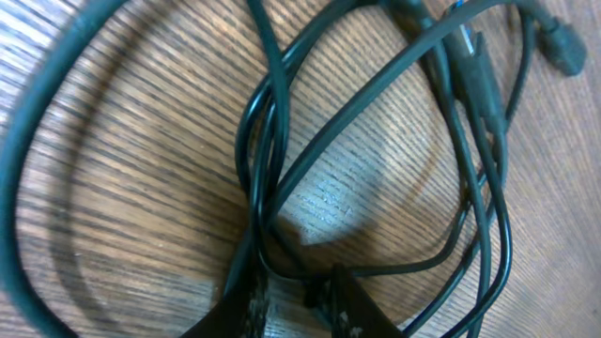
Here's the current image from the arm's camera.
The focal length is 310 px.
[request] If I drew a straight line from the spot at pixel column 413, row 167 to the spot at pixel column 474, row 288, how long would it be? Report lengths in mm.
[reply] 100
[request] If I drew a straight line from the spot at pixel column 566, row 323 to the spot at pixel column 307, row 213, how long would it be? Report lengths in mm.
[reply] 300
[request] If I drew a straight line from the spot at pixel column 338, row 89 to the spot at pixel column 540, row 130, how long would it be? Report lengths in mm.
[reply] 114
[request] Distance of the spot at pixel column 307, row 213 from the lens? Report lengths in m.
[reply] 0.098
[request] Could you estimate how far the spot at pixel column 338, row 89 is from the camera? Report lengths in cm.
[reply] 8.8
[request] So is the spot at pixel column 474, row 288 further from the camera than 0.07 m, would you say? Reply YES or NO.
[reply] YES.
